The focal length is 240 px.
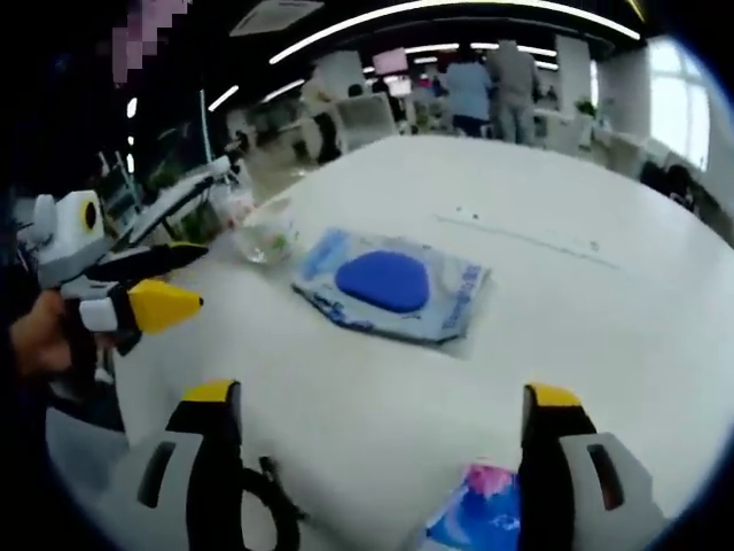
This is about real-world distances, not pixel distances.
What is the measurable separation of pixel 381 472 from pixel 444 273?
0.200 m

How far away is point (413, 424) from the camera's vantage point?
0.533ft

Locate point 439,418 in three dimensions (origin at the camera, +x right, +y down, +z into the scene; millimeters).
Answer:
(48, 107, 162)

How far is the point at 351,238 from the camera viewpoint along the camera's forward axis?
326mm

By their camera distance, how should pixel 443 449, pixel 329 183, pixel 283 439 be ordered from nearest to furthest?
pixel 443 449
pixel 283 439
pixel 329 183

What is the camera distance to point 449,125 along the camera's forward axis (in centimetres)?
198.8

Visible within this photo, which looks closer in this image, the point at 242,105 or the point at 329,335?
the point at 329,335

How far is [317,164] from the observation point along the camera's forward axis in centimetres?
339.1

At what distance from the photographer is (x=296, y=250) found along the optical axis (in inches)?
14.30

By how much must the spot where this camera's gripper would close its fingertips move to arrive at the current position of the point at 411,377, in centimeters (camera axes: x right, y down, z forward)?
(1.7, 2.7, 6.5)

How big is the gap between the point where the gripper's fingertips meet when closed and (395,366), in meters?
0.078

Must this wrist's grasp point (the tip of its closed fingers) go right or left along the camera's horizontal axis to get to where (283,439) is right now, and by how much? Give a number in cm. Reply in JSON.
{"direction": "left", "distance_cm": 9.1}

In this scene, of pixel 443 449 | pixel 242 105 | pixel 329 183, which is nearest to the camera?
pixel 443 449

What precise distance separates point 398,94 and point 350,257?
318.0 centimetres

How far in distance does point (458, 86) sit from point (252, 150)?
13.198 ft

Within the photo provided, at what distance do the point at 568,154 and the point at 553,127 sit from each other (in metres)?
0.329

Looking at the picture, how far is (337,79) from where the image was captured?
2.477m

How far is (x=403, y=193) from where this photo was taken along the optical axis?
0.444 meters

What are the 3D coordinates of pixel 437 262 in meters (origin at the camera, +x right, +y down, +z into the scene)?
(0.067, -0.020, 0.268)

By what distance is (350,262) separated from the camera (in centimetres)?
29.4

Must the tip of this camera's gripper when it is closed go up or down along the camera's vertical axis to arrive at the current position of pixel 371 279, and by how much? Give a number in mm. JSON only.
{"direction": "up", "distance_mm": 56}

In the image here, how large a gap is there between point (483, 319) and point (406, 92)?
331.1cm

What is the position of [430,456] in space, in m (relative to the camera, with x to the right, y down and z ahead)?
(0.039, 0.129, 0.141)

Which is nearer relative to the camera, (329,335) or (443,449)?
(443,449)

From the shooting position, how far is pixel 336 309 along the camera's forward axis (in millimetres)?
251

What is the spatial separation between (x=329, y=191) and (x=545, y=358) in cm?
51.8
